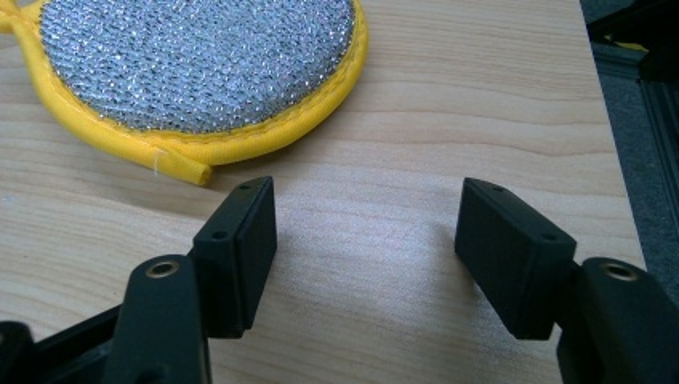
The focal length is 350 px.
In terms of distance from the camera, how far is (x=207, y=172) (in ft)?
0.352

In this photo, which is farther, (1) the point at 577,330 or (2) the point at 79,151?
(2) the point at 79,151

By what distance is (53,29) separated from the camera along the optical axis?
11.1 centimetres

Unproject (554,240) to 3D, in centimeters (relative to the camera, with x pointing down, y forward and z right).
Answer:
(0.9, 6.5, 4.1)

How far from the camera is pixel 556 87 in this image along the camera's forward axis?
14.3cm

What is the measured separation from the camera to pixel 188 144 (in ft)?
0.340

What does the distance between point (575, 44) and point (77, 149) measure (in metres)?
0.210

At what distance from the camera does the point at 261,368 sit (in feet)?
0.307

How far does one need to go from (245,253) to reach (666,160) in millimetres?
1350

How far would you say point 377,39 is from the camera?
0.511ft

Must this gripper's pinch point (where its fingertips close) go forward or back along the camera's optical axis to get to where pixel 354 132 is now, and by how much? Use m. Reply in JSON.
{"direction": "forward", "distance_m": 0.018}

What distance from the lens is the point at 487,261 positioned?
8.0cm

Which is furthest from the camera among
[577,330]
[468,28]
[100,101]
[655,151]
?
[655,151]

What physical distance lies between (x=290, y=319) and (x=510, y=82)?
126 mm

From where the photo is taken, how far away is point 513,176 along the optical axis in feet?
0.401

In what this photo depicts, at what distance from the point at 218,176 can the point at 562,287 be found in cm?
10.4

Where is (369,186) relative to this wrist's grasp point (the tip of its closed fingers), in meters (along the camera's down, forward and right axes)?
(-0.008, 0.008, 0.002)

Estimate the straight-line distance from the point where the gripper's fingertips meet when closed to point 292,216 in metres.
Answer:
0.024

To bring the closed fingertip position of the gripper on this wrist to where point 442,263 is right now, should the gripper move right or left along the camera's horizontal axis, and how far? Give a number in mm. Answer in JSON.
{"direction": "right", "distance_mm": 23}

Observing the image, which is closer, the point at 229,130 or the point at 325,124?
the point at 229,130

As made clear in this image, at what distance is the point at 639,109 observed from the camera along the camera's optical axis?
109.6cm

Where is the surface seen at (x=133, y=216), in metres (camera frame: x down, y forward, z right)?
(0.008, 0.114, -0.067)

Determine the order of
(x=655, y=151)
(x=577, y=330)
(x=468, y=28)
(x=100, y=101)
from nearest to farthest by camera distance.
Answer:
(x=577, y=330) → (x=100, y=101) → (x=468, y=28) → (x=655, y=151)

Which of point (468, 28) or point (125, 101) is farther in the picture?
point (468, 28)

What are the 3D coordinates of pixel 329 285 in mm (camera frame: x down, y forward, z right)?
(28, 104, -3)

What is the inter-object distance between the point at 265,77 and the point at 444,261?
0.080m

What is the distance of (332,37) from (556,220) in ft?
0.319
